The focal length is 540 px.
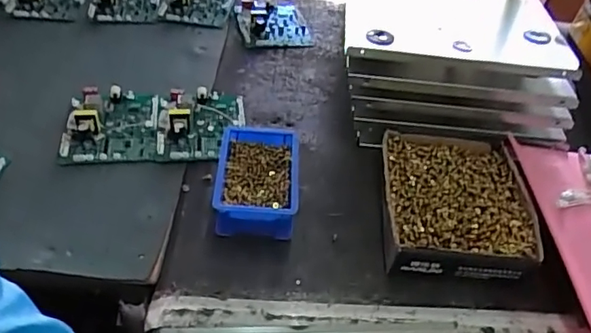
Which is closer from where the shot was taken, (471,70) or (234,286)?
(234,286)

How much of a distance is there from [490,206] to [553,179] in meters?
0.108

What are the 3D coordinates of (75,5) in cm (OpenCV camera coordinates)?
(-43.1, -31.6, 105.8)

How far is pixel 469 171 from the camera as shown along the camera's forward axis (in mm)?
701

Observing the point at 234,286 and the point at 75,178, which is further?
the point at 75,178

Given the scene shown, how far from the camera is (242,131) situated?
27.49 inches

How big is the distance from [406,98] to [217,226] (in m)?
0.306

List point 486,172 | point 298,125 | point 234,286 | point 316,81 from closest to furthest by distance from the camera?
point 234,286 → point 486,172 → point 298,125 → point 316,81

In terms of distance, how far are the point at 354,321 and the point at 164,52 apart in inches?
22.96

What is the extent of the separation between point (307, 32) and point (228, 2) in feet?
0.628

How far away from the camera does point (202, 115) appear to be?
792 millimetres

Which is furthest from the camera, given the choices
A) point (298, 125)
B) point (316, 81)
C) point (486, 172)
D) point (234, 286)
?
point (316, 81)

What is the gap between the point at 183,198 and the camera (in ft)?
2.261

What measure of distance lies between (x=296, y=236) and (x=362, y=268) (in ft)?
0.291

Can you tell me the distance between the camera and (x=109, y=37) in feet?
3.284

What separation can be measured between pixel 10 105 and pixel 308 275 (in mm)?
540

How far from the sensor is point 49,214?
2.185ft

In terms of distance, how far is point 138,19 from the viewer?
3.362 ft

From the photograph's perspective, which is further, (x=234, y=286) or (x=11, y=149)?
(x=11, y=149)

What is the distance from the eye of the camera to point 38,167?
0.729 metres

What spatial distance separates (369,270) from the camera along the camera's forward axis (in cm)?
62.3

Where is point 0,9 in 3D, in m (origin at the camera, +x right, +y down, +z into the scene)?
(-0.576, -0.306, 1.056)

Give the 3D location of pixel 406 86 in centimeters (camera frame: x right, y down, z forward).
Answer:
(14.7, -10.6, 71.8)
